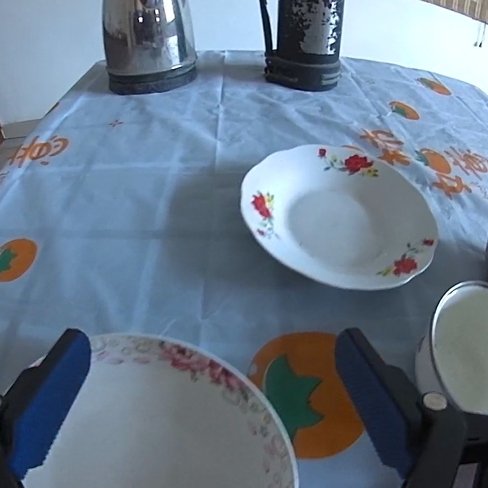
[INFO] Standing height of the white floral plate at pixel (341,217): 27 mm
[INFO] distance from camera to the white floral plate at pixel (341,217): 299 mm
